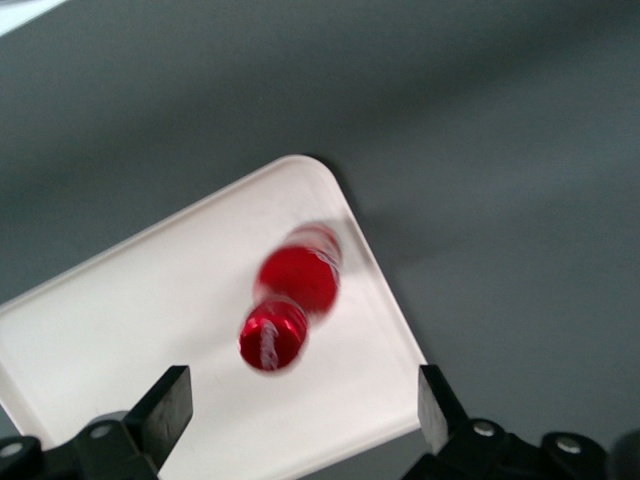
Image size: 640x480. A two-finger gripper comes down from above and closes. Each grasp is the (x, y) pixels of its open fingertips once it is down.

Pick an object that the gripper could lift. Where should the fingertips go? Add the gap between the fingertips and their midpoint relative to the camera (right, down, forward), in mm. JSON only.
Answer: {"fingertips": [[232, 302], [325, 335]], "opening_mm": 55, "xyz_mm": [-25, 44, 214]}

